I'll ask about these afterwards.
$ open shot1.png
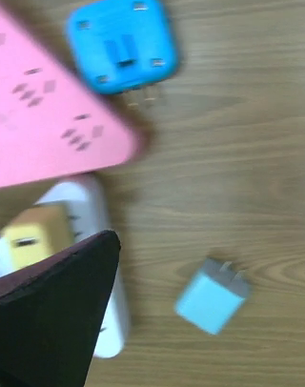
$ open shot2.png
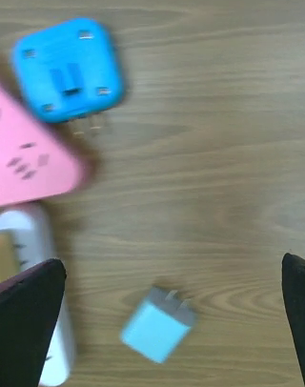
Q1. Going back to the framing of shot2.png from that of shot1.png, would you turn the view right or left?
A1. right

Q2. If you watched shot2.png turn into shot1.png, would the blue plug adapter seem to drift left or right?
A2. right

